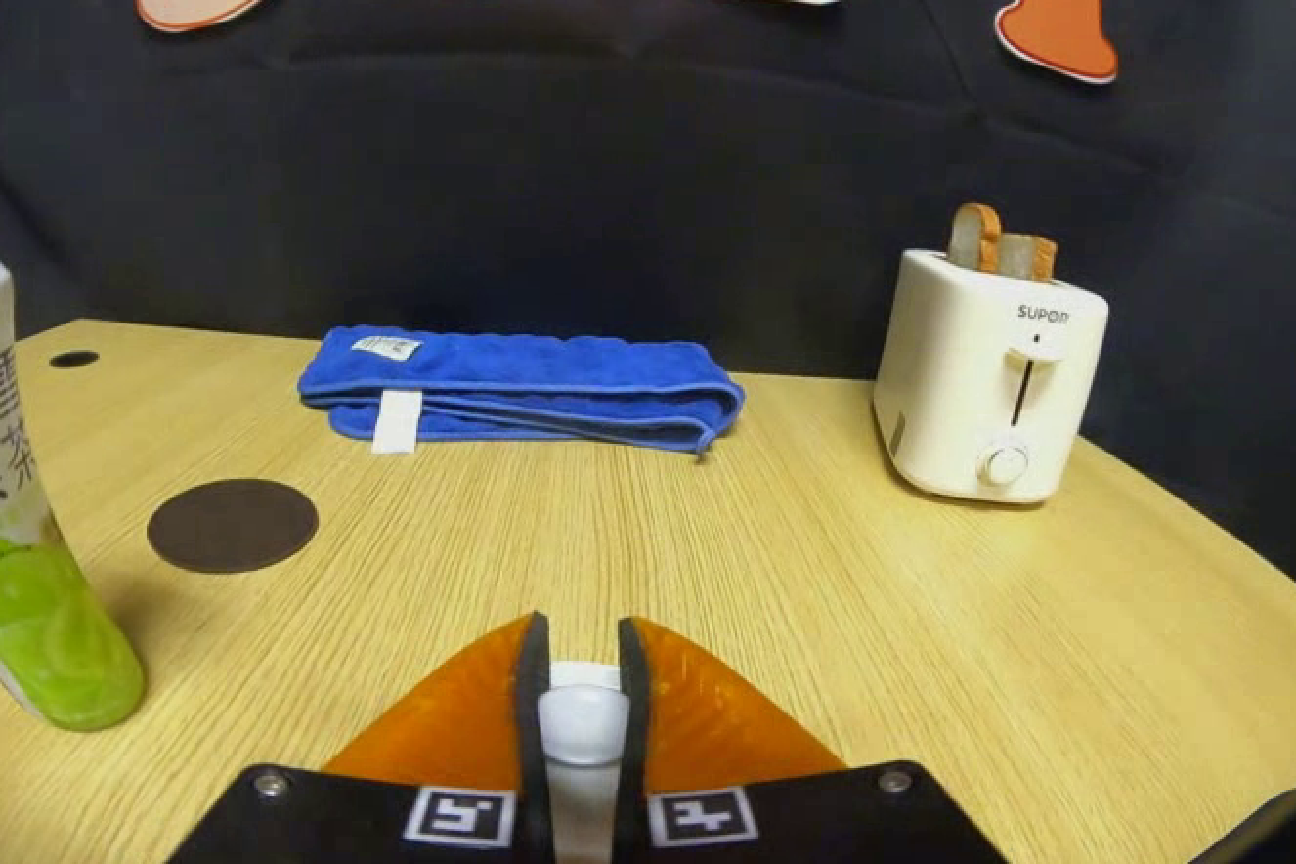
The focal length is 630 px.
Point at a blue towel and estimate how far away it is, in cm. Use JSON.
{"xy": [515, 388], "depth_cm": 50.0}
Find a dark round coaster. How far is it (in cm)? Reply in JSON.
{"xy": [235, 524], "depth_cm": 30.2}
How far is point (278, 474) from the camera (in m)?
0.373
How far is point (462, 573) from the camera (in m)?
0.289
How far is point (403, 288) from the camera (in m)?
0.632
